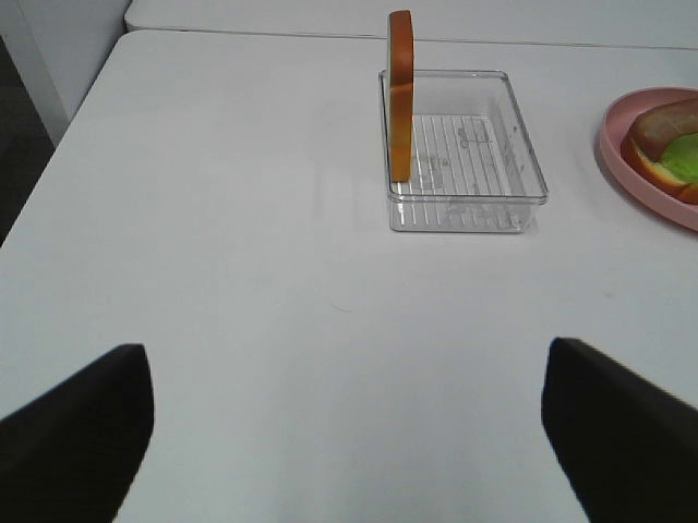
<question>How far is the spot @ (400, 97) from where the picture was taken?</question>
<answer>17.8 inches or so.</answer>
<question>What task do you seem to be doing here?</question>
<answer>Moving items between a rack and a plate</answer>
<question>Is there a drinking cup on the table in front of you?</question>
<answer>No, there isn't.</answer>
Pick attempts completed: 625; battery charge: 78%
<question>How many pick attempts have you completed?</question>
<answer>625 pick attempts</answer>
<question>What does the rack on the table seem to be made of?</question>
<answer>It seems to be made of metal wire.</answer>
